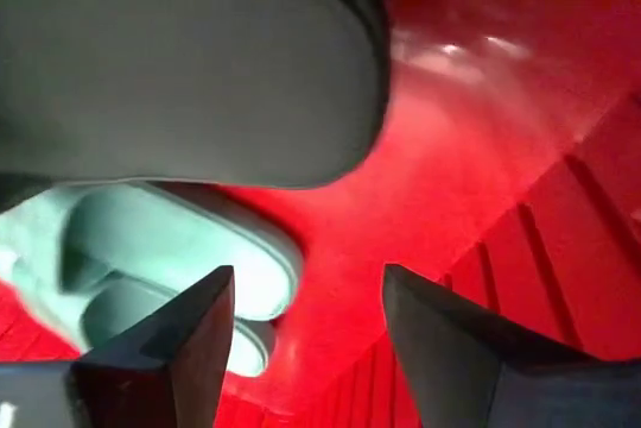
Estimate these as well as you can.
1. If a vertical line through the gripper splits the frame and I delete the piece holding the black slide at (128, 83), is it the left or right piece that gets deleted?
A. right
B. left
B
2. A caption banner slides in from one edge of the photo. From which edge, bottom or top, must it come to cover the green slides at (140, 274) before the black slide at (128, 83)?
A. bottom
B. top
A
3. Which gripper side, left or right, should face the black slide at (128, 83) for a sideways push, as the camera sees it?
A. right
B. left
B
